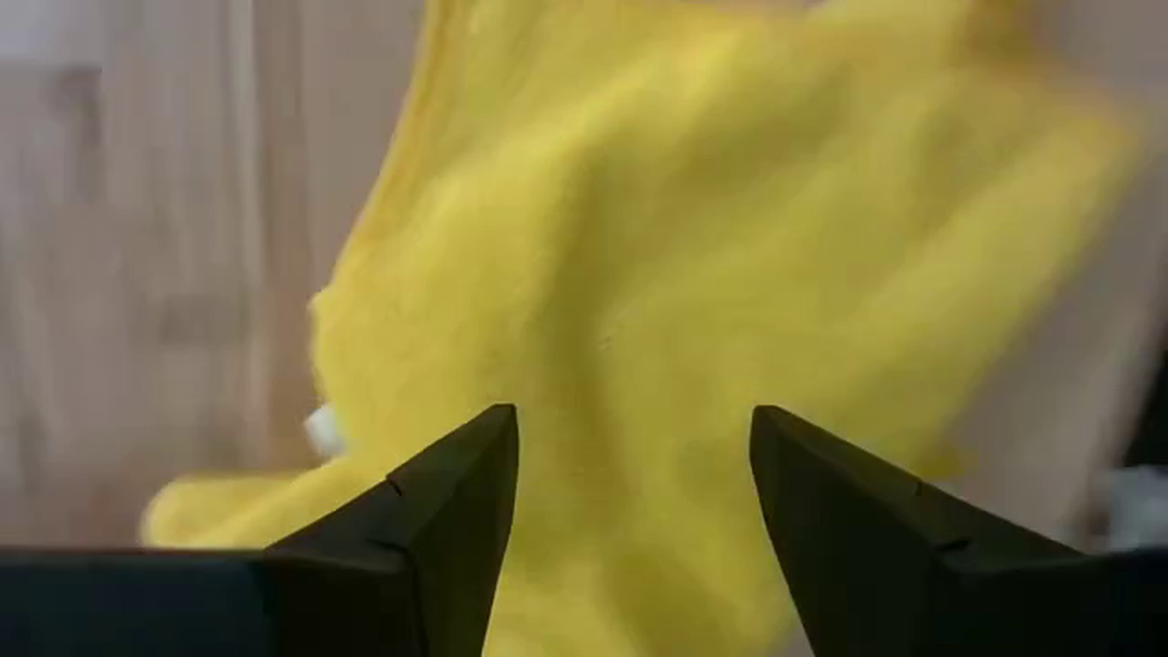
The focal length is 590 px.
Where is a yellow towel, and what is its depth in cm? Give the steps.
Position in the image: (730, 239)
Edge pixels: (385, 161), (950, 474)
Span in pixels = √((950 - 385)² + (474 - 161)²) = 646 px
True span ≈ 17.6 cm
Depth = focal length × true span / span in pixels = 590 × 17.6 / 646 = 16.1 cm
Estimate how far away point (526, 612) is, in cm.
16.2
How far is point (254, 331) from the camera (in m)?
0.169
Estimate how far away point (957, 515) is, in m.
0.066
